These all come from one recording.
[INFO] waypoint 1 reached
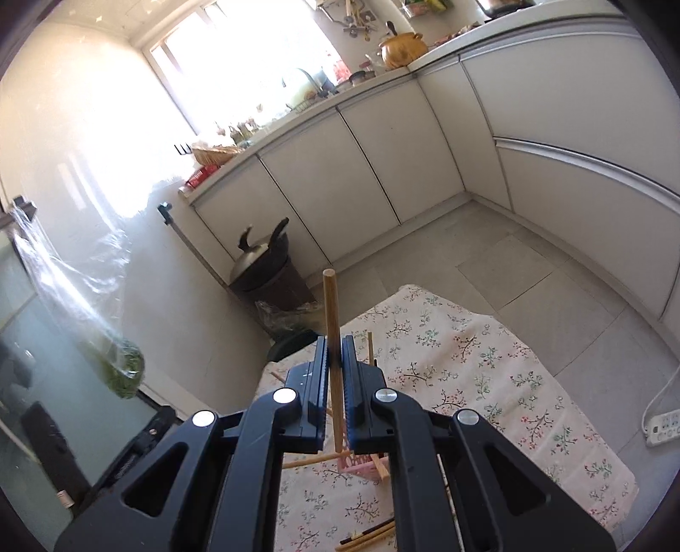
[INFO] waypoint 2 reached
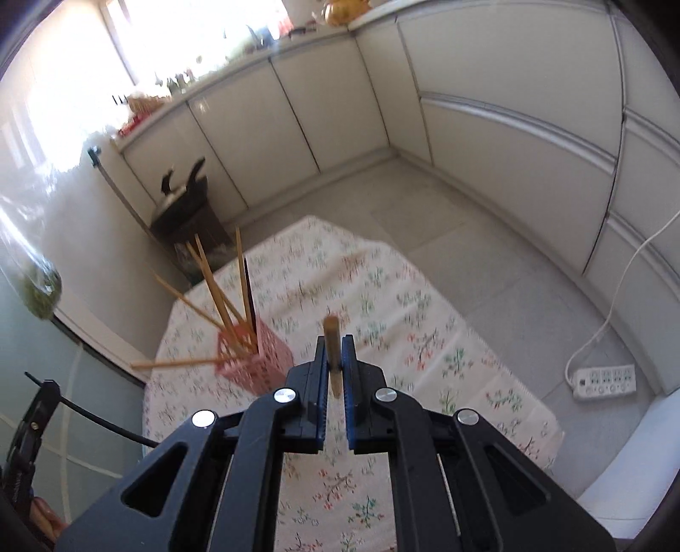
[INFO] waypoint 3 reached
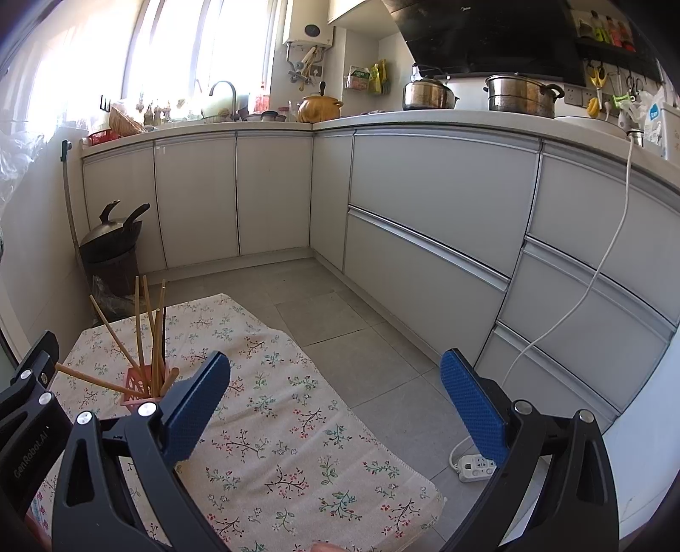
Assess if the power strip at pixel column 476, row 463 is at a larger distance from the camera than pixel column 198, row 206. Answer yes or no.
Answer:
No
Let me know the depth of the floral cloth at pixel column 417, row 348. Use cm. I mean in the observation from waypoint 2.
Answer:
33.1 cm
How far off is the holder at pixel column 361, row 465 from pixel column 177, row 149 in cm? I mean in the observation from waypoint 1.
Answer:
159.8 cm
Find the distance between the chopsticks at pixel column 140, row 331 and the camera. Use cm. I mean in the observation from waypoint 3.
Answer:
27.5 cm
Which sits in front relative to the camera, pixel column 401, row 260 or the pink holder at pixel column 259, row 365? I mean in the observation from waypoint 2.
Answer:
The pink holder at pixel column 259, row 365
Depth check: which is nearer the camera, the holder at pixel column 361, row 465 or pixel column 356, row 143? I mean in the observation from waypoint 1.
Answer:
The holder at pixel column 361, row 465
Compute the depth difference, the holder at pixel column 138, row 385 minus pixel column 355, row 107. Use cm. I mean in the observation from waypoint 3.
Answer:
-115.8 cm
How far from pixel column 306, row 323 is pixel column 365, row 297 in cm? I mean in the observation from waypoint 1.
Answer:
27.9 cm
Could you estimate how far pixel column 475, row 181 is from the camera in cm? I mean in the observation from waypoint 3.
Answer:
53.0 cm
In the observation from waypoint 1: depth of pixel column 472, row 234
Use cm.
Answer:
103.6 cm
